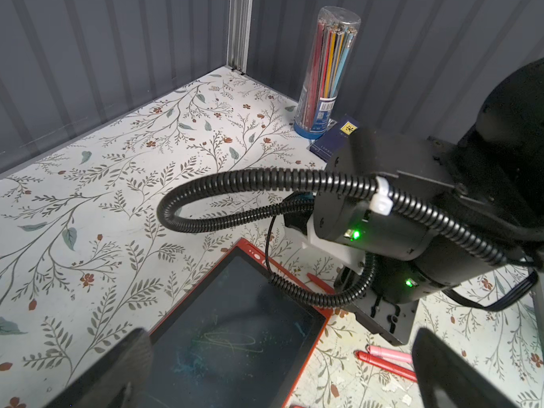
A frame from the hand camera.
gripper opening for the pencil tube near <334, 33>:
0.063 meters
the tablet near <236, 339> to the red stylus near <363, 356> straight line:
0.141 meters
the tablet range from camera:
0.280 meters
